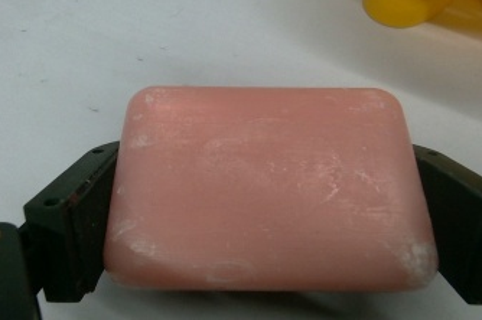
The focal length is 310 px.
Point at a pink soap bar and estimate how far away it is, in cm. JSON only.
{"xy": [269, 199], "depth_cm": 6.9}
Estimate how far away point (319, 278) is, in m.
0.06
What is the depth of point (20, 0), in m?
0.14
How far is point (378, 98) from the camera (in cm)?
7.8
